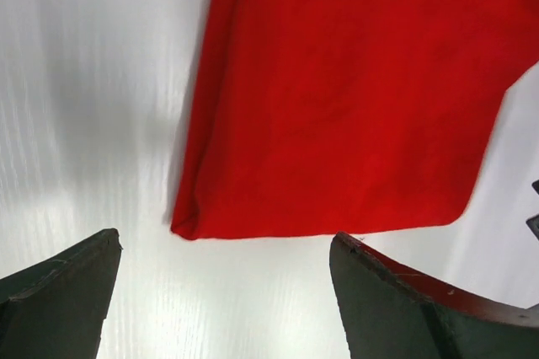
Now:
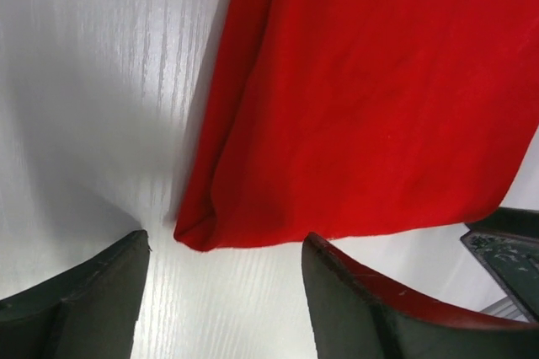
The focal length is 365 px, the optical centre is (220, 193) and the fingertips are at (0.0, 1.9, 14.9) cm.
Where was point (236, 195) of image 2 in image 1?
[216, 193]
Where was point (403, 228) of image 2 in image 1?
[375, 229]
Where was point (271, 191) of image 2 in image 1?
[244, 191]
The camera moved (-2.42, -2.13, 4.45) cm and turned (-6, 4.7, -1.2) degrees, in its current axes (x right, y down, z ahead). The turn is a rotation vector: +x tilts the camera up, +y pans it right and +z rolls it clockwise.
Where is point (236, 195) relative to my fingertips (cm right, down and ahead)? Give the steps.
Match in image 1: (216, 193)
Lens distortion: small
Without the rotation = (216, 193) rotated by (6, -4.7, 1.2) degrees = (186, 154)
Disparity in x = 186 − 236 = -50 px
Pixels from centre = 186 − 220 = -34 px
Depth = (focal length × move right − pixels from centre × move ahead) ÷ disparity = (365 × (-2.42) − (-34) × 4.45) ÷ (-50) = (-883.3 − (-151.3)) ÷ (-50) = -732 ÷ (-50) = 14.6 cm
Right of the camera = (x − centre x) × depth ÷ focal length = (236 − 220) × 14.6 ÷ 365 = 0.6 cm
Down from the camera = (y − centre y) × depth ÷ focal length = (195 − 193) × 14.6 ÷ 365 = 0.1 cm
Offset = (right, down, depth) − fingertips = (0.6, 0.1, 14.6) − (0.0, 1.9, 14.9) = (0.6, -1.8, -0.3) cm
If I closed now, would that point be between the fingertips? maybe
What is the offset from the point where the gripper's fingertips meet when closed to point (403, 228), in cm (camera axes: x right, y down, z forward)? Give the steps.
Match in image 1: (375, 229)
Lens distortion: small
Without the rotation = (375, 229) rotated by (6, -4.7, 1.2) degrees = (340, 193)
Disparity in x = 340 − 403 = -63 px
Pixels from centre = 340 − 220 = 120 px
Depth = (focal length × move right − pixels from centre × move ahead) ÷ disparity = (365 × (-2.42) − 120 × 4.45) ÷ (-63) = (-883.3 − 534) ÷ (-63) = -1417.3 ÷ (-63) = 22.5 cm
Right of the camera = (x − centre x) × depth ÷ focal length = (403 − 220) × 22.5 ÷ 365 = 11.3 cm
Down from the camera = (y − centre y) × depth ÷ focal length = (228 − 193) × 22.5 ÷ 365 = 2.2 cm
Offset = (right, down, depth) − fingertips = (11.3, 2.2, 22.5) − (0.0, 1.9, 14.9) = (11.3, 0.3, 7.6) cm
If I closed now, would that point be between the fingertips? no
